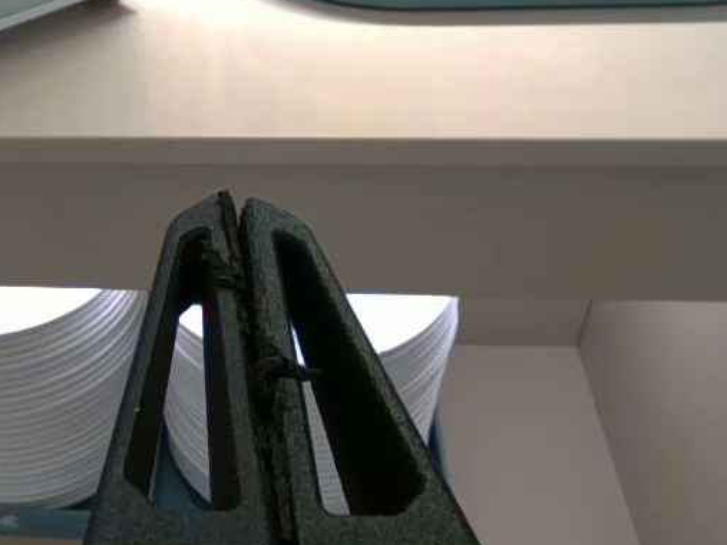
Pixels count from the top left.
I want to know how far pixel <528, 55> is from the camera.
Roughly 48.9 centimetres from the viewpoint.
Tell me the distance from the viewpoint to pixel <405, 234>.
46.2 centimetres, roughly.
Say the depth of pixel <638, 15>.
That's 52.7 centimetres.
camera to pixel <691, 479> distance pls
Somewhere near 78.6 centimetres.
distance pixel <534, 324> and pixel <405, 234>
Approximately 57.1 centimetres.
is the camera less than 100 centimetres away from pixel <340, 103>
yes
